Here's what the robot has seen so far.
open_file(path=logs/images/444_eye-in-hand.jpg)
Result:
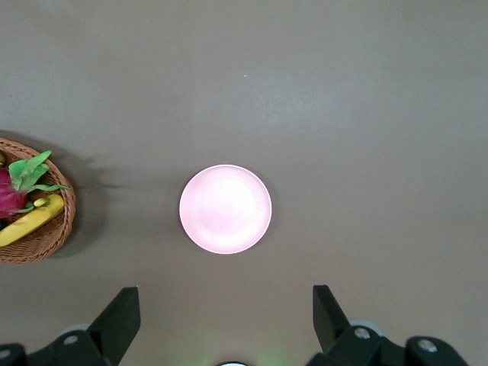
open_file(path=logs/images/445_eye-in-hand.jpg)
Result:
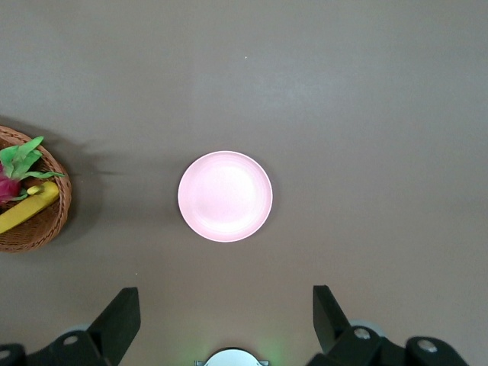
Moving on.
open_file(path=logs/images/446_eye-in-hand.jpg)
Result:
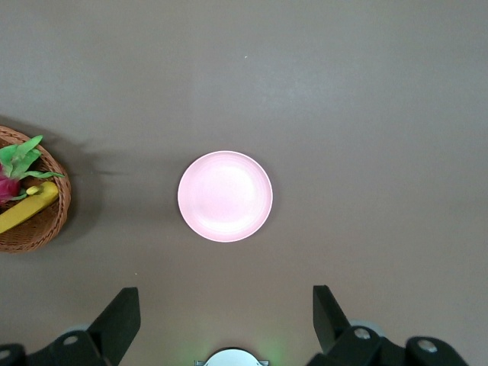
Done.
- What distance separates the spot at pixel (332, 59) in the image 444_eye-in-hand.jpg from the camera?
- ~0.612 meters.
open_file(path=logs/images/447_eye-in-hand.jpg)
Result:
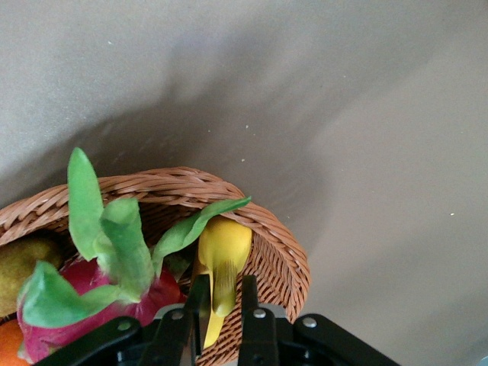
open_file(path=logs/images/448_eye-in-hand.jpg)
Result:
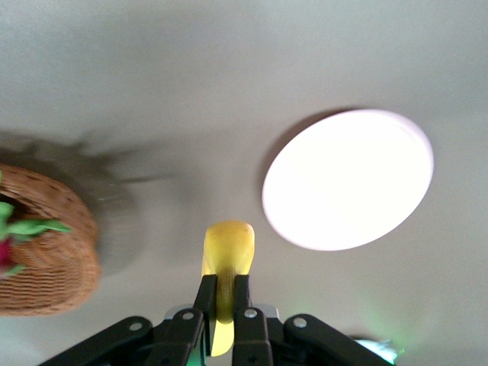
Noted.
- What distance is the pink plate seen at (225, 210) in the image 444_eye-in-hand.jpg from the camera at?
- ~0.646 meters.
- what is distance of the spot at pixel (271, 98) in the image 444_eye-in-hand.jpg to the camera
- ~0.620 meters.
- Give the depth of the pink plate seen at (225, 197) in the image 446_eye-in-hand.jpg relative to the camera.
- ~0.628 meters.
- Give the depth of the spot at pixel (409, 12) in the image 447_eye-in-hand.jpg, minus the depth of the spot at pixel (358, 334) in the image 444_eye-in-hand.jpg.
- 0.089 meters.
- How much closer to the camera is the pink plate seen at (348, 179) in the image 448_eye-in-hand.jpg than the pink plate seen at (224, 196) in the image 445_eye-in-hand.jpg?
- 0.269 meters.
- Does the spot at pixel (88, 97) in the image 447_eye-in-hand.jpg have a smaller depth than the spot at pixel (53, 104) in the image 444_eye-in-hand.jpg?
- Yes.
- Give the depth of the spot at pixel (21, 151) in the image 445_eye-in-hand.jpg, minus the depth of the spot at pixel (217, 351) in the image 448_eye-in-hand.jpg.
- 0.313 meters.
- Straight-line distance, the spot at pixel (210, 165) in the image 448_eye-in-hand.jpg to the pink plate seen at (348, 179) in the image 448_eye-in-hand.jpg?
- ~0.169 meters.
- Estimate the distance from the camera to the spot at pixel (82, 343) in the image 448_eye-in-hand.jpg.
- ~0.100 meters.
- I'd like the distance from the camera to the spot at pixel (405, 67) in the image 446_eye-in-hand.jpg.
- ~0.592 meters.
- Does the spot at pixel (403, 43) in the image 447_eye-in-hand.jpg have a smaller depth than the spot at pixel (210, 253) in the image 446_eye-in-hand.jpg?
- Yes.
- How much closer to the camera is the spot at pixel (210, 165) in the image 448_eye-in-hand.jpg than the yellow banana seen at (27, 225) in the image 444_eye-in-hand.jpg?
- 0.224 meters.
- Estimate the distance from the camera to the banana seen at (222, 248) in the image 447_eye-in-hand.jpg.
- ~0.172 meters.
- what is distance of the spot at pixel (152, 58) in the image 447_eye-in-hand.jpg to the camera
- ~0.188 meters.
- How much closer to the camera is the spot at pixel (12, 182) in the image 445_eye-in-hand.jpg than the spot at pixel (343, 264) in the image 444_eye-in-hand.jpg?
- 0.149 meters.
